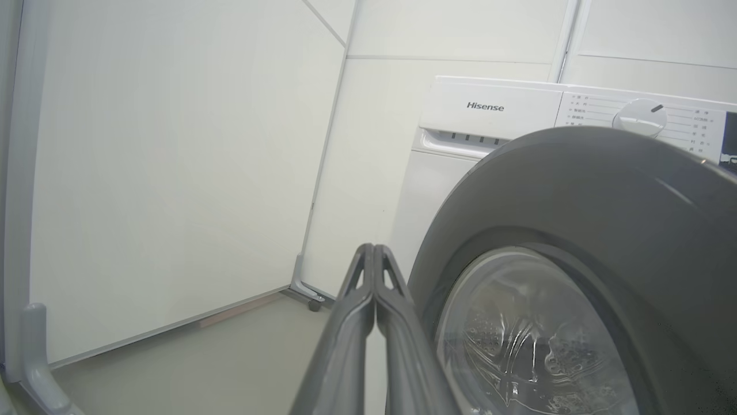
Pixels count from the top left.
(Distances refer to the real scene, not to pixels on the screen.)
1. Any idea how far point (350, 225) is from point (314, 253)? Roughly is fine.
Around 20 centimetres, point to point.
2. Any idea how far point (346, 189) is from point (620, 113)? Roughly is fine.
Around 85 centimetres, point to point.
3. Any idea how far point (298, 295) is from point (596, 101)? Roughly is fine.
Around 110 centimetres, point to point.
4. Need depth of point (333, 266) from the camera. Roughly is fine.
108 centimetres or so.
